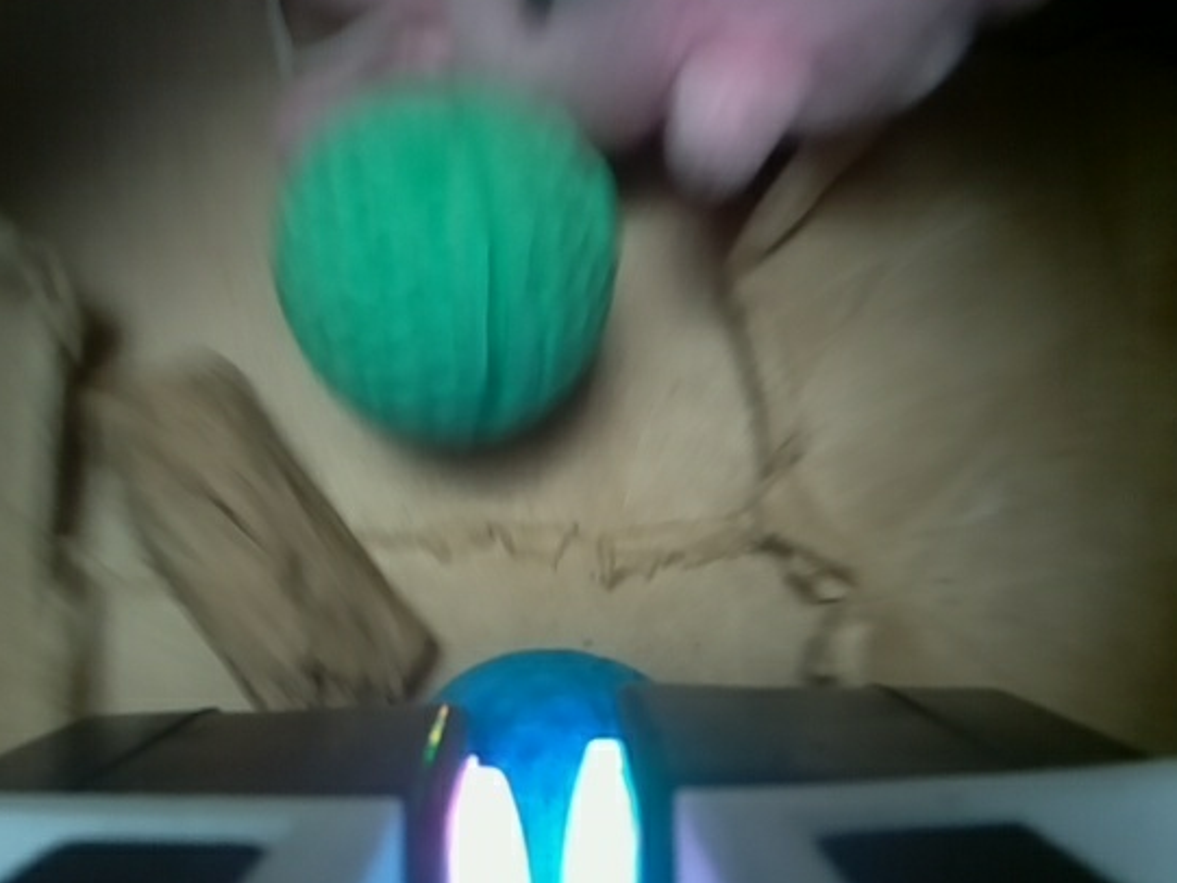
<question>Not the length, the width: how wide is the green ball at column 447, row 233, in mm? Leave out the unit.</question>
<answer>36</answer>
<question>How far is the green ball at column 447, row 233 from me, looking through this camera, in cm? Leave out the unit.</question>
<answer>7</answer>
